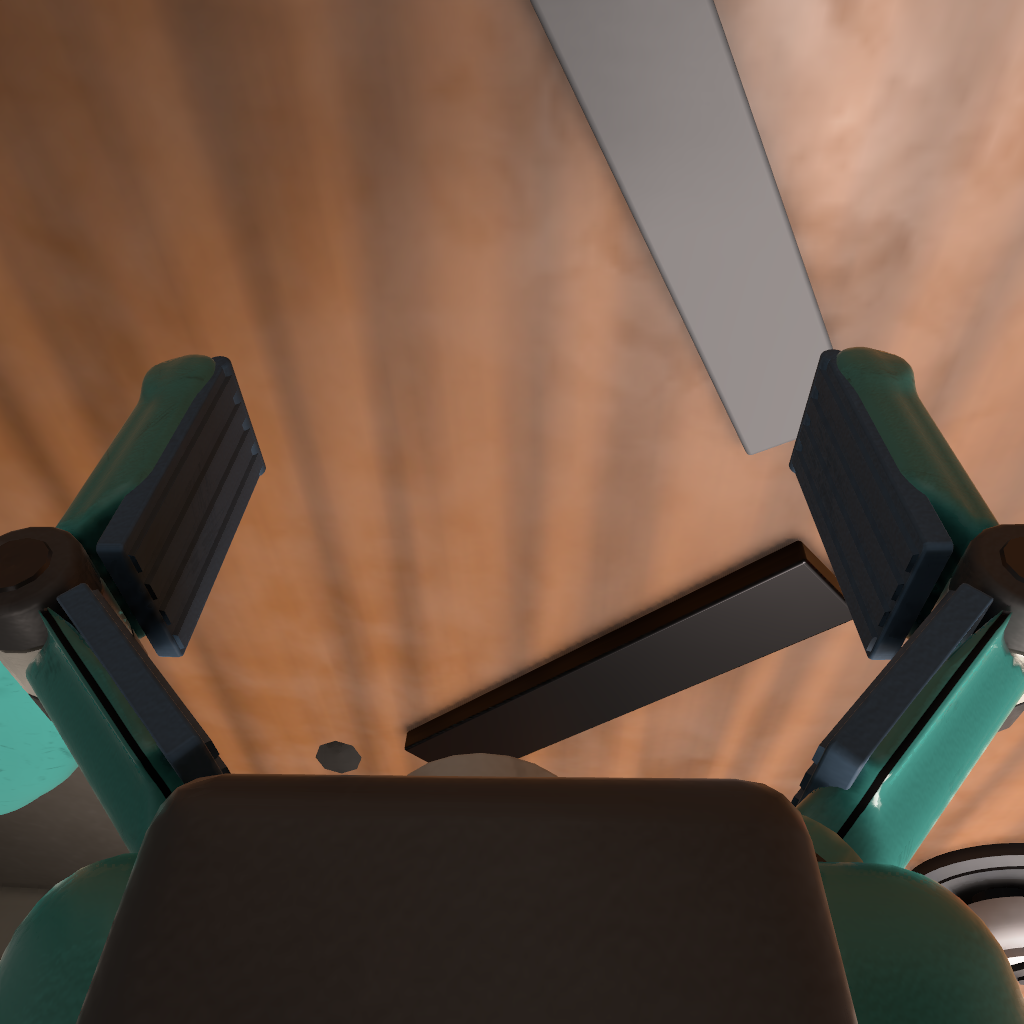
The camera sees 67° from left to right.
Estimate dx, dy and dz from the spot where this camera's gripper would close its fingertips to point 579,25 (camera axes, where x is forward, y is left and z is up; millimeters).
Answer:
(63, -15, 106)

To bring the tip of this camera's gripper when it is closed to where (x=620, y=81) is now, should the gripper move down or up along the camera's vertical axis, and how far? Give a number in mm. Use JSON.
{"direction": "up", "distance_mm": 97}

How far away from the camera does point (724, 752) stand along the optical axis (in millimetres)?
461

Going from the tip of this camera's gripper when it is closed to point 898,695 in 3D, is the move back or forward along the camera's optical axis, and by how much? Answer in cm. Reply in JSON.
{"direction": "back", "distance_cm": 5.6}

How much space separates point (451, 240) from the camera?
248mm

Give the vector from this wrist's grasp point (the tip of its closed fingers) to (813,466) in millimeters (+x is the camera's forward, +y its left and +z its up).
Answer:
(-8, -48, -10)

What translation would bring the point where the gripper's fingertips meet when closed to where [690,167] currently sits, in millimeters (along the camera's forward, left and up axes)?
(85, -49, 80)

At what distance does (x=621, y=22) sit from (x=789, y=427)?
0.146 meters

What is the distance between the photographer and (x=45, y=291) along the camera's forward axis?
0.888 feet

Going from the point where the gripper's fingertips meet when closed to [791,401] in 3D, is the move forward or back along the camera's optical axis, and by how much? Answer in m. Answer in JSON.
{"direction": "forward", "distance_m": 0.139}

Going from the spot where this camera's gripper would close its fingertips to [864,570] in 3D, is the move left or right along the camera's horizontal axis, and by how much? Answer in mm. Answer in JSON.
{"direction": "right", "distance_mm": 48}

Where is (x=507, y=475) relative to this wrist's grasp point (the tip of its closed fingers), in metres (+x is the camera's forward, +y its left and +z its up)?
(0.182, 0.004, -0.003)

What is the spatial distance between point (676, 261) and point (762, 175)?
0.110 ft

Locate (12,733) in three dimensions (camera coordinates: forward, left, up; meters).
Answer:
(0.541, 0.349, -0.155)

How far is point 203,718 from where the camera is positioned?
0.471 metres

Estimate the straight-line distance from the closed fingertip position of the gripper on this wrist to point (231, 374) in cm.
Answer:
4.9

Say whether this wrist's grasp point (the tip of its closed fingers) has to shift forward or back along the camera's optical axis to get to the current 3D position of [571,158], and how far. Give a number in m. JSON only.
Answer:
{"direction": "forward", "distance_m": 0.093}

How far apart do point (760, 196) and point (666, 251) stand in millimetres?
30

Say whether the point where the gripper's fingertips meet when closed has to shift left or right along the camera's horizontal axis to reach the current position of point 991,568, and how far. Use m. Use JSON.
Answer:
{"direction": "right", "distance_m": 0.053}

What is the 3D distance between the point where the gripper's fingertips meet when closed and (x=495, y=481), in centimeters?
18.5
